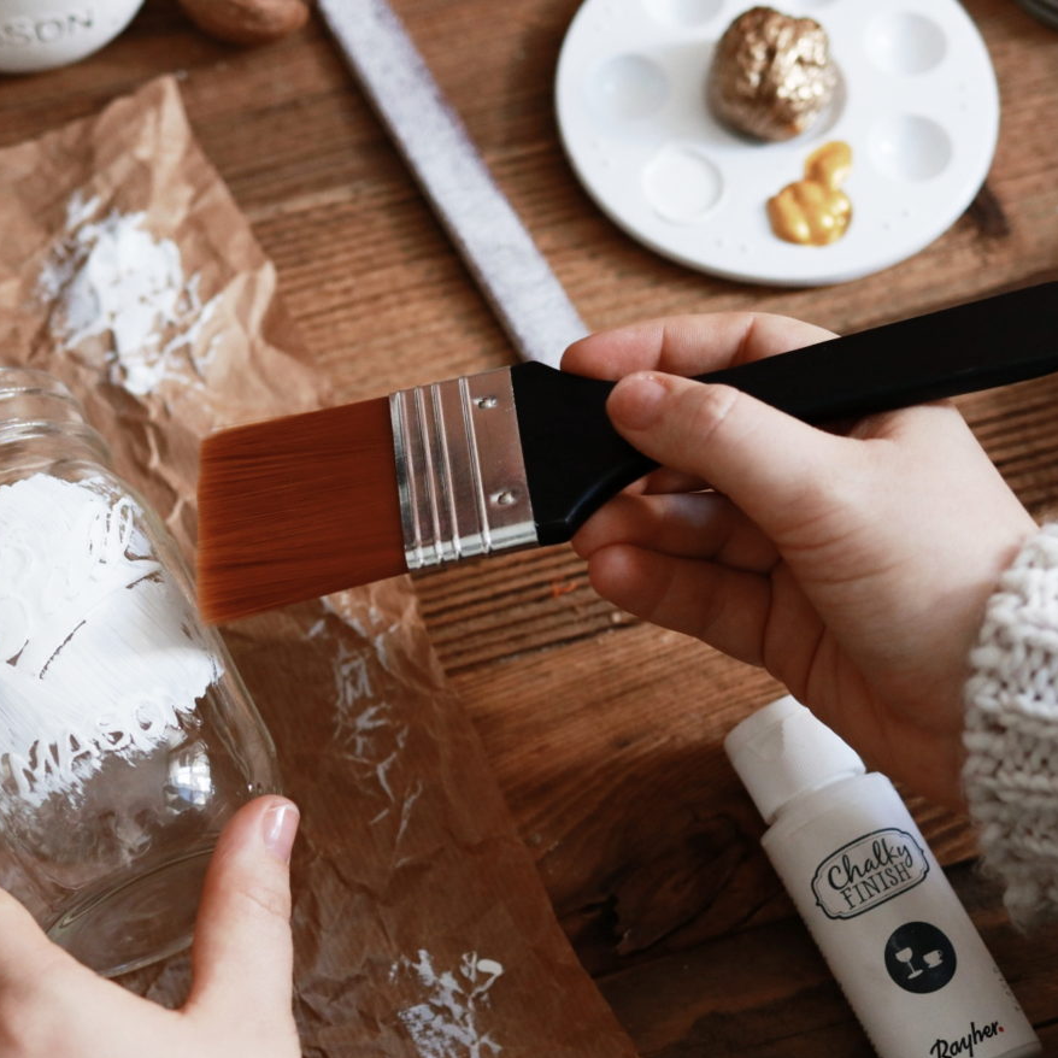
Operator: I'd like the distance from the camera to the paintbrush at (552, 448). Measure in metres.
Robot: 0.424
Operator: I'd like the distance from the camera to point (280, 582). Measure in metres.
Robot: 0.427
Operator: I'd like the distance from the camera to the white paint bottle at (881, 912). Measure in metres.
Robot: 0.432
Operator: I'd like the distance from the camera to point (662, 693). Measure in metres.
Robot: 0.481
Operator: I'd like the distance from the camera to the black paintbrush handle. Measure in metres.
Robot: 0.407
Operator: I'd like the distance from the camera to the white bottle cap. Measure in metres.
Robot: 0.439
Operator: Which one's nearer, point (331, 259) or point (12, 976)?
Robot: point (12, 976)
